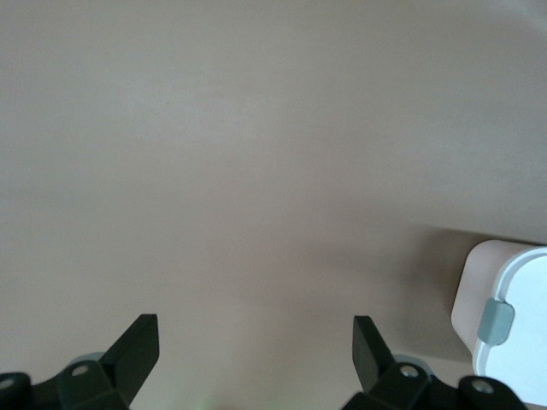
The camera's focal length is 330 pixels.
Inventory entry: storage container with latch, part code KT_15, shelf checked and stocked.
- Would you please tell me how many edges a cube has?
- Twelve edges
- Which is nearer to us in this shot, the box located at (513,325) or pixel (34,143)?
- the box located at (513,325)
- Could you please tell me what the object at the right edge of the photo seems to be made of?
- Probably plastic
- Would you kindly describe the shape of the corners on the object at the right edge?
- Rounded
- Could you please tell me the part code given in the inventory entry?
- The part code in the entry is KT_15.
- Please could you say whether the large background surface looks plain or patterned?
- Mostly plain
